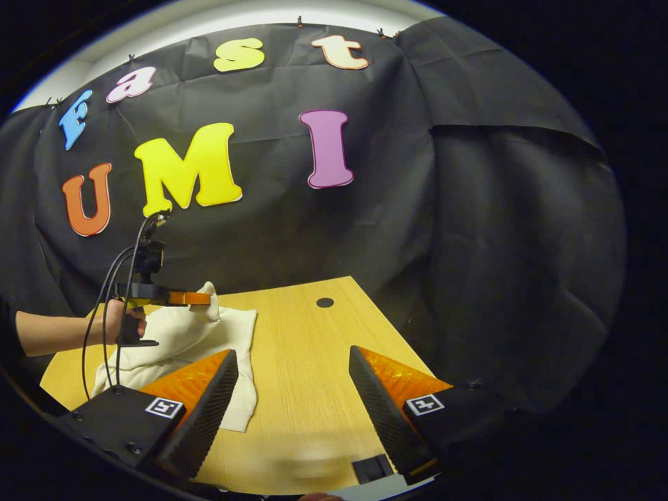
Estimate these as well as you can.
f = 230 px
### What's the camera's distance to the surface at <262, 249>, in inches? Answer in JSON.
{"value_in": 28.8}

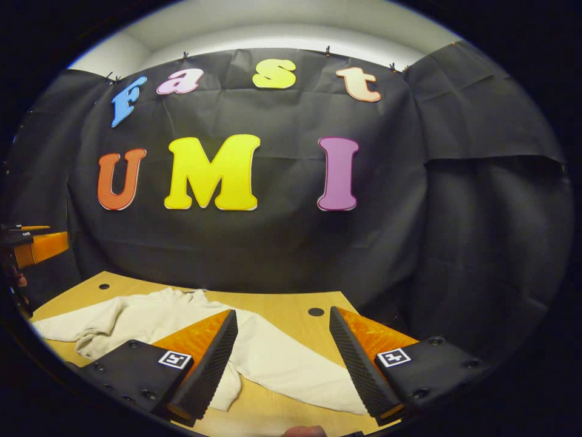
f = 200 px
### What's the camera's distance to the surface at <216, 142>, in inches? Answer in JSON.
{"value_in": 25.9}

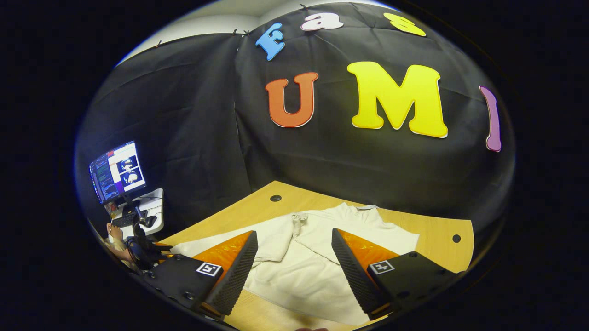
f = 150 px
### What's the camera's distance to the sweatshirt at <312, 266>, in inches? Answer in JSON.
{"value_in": 12.2}

